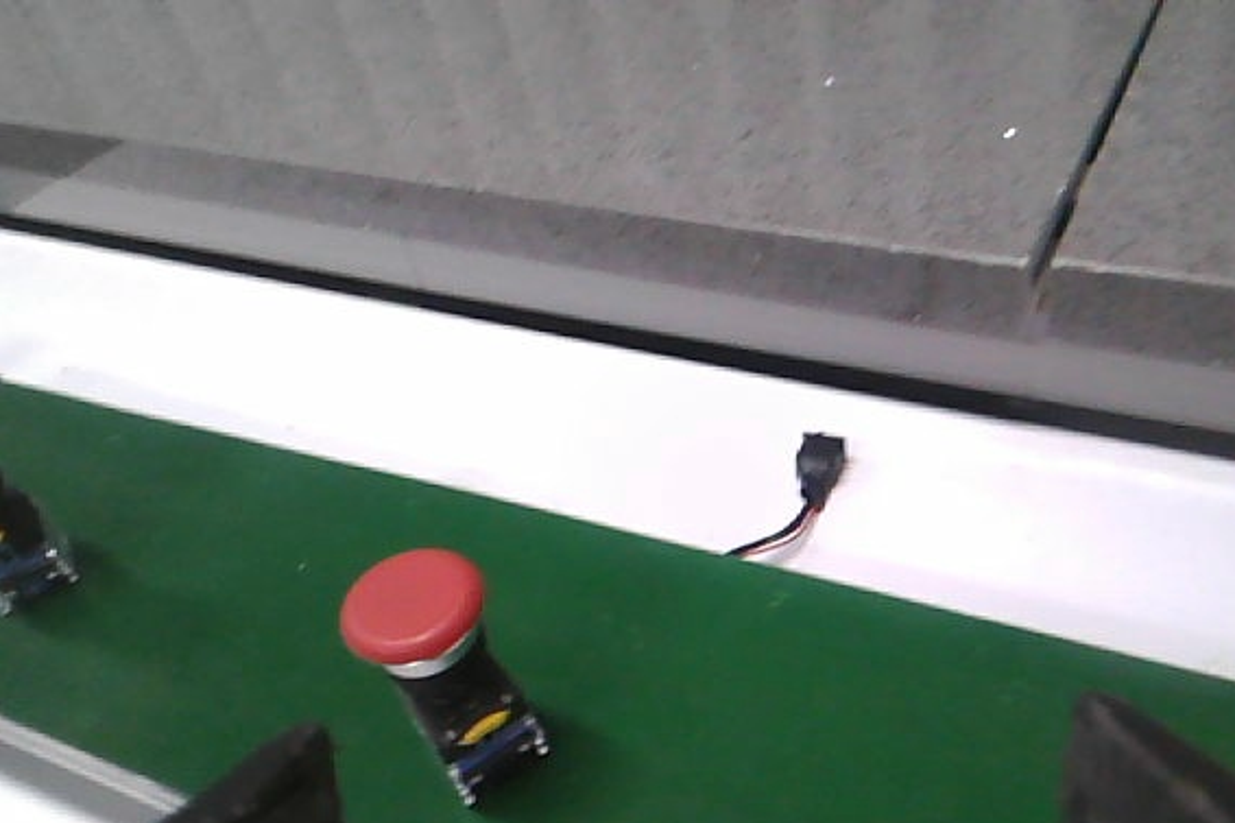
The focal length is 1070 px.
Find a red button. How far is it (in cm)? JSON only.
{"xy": [417, 601], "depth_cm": 27.2}
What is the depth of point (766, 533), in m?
0.476
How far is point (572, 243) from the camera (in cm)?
54.2
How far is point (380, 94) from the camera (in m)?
0.644
